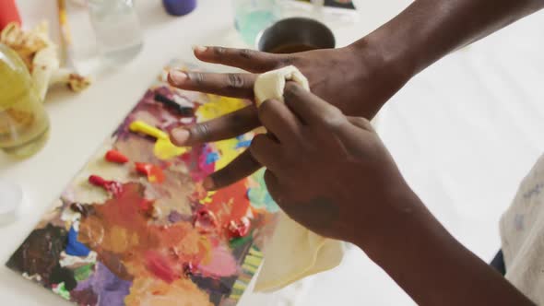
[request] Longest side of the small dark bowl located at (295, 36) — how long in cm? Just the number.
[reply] 7.8
